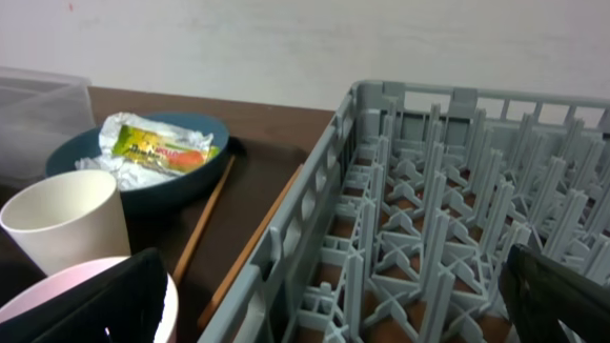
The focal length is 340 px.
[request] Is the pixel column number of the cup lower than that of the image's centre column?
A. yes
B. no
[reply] A.
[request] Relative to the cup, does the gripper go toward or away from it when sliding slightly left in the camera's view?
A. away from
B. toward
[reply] B.
